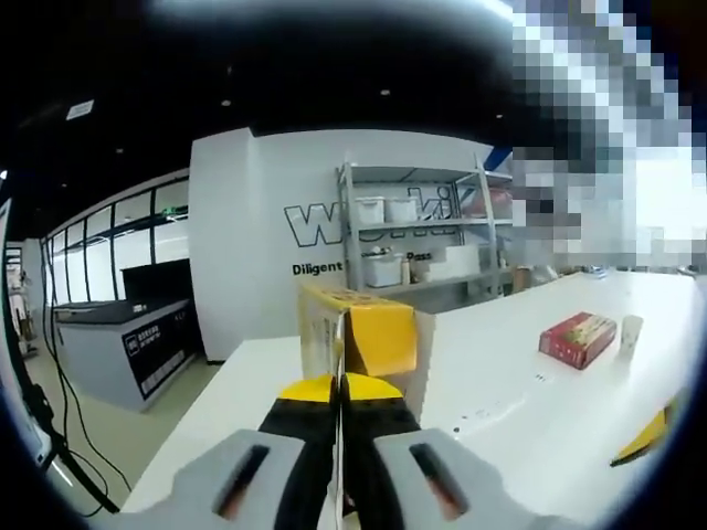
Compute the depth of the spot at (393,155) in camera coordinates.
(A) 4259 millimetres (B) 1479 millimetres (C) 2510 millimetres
(C)

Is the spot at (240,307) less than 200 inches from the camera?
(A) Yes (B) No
(A)

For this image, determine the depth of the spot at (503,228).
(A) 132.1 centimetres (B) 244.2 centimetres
(B)

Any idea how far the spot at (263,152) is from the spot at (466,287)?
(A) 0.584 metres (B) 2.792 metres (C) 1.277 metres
(B)

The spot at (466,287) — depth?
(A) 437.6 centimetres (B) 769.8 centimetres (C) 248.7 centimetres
(C)

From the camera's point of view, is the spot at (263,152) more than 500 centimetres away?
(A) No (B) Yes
(A)

